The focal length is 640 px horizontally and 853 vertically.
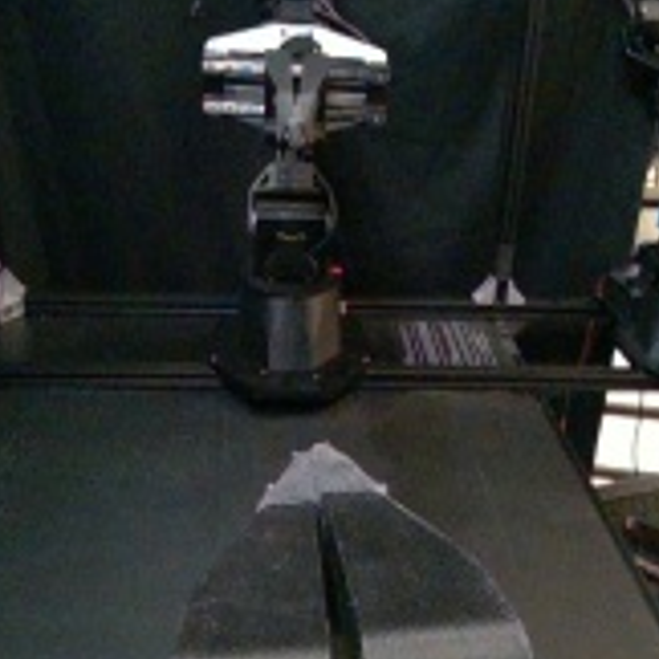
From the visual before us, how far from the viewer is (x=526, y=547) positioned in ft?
2.018

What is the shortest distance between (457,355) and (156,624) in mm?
521

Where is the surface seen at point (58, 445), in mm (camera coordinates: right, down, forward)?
(-306, 98, 700)

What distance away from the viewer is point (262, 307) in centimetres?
77.9

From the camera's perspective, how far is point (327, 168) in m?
0.936

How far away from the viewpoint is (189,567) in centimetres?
57.1

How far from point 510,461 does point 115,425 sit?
45.5cm

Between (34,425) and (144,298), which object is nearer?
(34,425)

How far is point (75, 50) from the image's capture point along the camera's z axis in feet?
2.860

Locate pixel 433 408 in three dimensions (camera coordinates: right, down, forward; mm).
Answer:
(128, 74, 793)

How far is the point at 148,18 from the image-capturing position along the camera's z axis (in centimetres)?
86.5

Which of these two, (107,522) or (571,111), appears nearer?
(107,522)

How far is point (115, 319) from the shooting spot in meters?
0.936

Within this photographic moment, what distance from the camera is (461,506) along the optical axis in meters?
0.657

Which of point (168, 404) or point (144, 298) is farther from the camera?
point (144, 298)

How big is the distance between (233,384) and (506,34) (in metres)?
0.511

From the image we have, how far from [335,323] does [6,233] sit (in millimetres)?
502

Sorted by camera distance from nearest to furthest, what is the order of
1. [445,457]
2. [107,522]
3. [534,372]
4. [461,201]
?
[107,522]
[445,457]
[534,372]
[461,201]

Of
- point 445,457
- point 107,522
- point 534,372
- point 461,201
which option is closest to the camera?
point 107,522

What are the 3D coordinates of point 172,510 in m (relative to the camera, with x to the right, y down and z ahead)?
(-0.158, 0.137, 0.629)

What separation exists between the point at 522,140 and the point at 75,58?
2.065ft

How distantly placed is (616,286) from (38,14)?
2.845ft

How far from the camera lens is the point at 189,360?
2.810 ft
